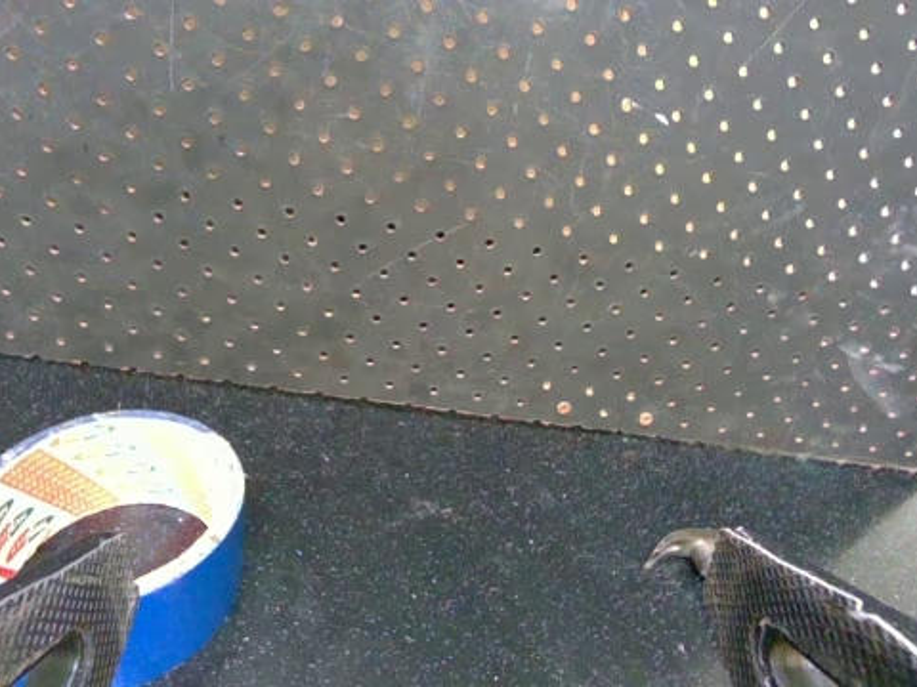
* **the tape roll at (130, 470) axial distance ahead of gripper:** 0.125 meters.
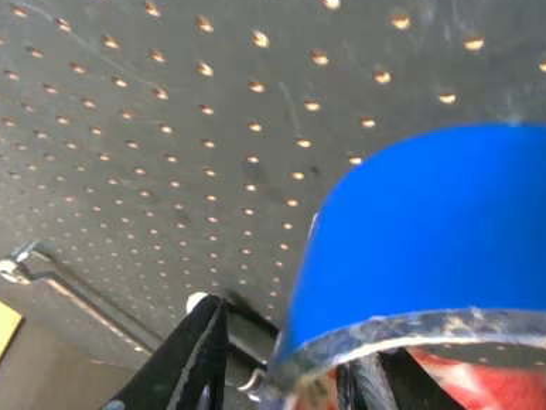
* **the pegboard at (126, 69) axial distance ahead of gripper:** 0.098 meters.
